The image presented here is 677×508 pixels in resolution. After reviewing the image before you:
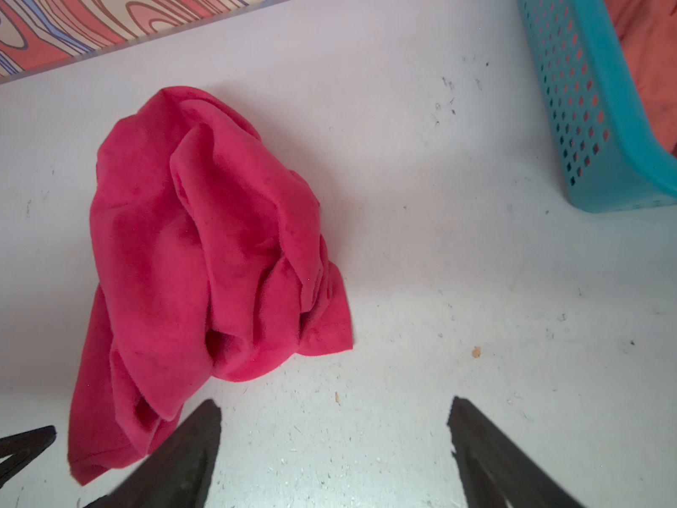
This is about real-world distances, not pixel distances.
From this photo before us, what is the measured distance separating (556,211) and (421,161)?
0.111 metres

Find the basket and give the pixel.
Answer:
(593, 110)

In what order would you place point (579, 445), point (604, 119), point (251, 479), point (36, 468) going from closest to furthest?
point (604, 119) → point (579, 445) → point (251, 479) → point (36, 468)

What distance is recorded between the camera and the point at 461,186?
24.3 centimetres

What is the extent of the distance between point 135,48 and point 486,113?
449mm

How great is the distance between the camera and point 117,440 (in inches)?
7.87

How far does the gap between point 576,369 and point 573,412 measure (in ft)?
0.085

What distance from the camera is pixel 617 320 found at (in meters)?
0.198

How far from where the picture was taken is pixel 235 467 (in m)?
0.227

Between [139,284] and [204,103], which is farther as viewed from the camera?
[204,103]

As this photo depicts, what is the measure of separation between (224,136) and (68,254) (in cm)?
25.7

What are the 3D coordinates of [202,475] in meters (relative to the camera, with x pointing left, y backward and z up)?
(0.039, -0.082, -0.060)

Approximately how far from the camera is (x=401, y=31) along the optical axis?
29.4 cm

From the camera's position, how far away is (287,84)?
31.0 centimetres

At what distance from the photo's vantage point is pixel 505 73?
259 millimetres

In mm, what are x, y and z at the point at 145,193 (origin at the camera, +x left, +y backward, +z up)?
(149, -217, 44)

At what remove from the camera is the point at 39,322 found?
11.86 inches
